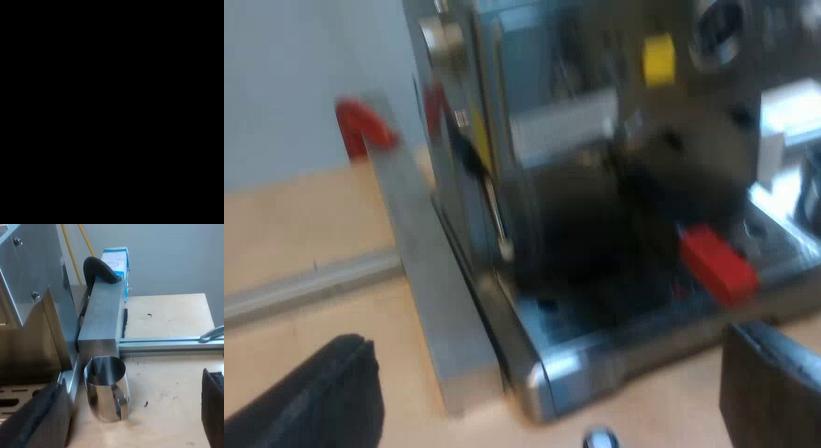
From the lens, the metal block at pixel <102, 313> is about 64 cm away.
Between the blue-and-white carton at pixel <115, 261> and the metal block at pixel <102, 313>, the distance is 30 cm.
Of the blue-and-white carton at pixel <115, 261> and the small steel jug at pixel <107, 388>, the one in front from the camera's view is the small steel jug.
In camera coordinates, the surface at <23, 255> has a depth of 37 cm.
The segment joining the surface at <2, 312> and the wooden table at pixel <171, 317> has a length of 48 cm.
